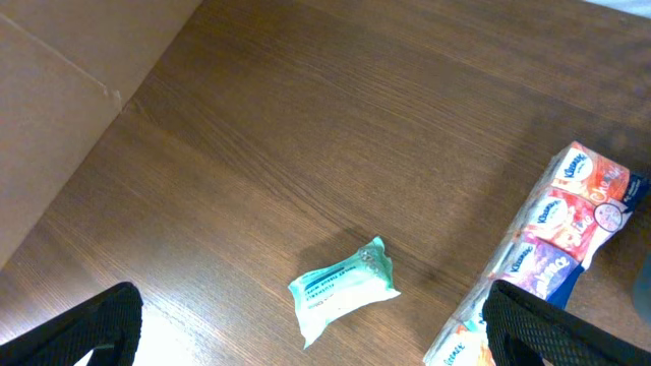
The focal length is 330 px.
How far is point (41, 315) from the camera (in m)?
0.444
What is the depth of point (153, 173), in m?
0.475
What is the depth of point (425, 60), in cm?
44.6
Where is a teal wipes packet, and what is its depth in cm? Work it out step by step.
Pixel: (333, 290)
Endpoints: (296, 315), (391, 265)
Apparent size = √((391 - 296)² + (315 - 265)²) = 107 px
Actual size ≈ 11.4 cm
Distance from the camera = focal length · actual size / apparent size = 330 · 11.4 / 107 = 35.2 cm
